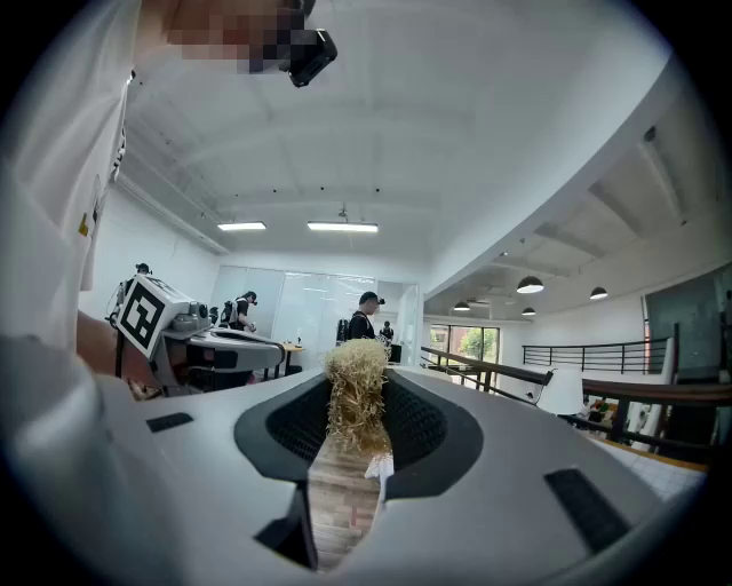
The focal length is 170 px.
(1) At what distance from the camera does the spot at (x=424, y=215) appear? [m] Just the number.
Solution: 3.257
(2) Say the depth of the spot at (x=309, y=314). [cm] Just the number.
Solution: 369.5
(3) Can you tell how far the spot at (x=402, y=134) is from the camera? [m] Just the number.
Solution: 1.927
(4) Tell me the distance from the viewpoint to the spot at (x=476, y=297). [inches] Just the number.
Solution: 224.8
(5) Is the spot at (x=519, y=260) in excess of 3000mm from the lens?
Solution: yes
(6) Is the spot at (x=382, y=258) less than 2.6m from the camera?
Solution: no
